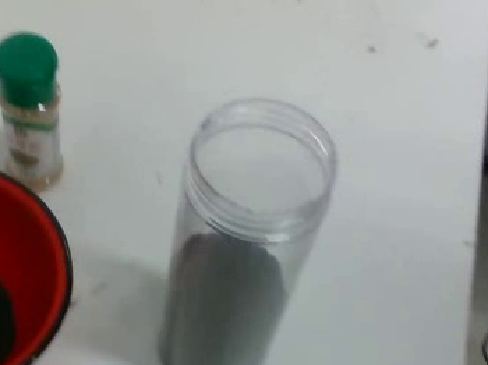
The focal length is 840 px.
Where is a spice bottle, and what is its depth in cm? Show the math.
Pixel: (25, 59)
Endpoints: (2, 112), (58, 108)
Apparent size = √((58 - 2)² + (112 - 108)²) = 56 px
Physical size ≈ 3.3 cm
Depth = focal length × physical size / apparent size = 840 × 3.3 / 56 = 49.5 cm
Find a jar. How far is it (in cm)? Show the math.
Pixel: (258, 180)
Endpoints: (176, 232), (303, 261)
Apparent size = √((303 - 176)² + (261 - 232)²) = 130 px
Physical size ≈ 6.0 cm
Depth = focal length × physical size / apparent size = 840 × 6.0 / 130 = 38.8 cm
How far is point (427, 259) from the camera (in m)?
0.55
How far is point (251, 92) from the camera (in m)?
0.61
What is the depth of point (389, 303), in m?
0.53
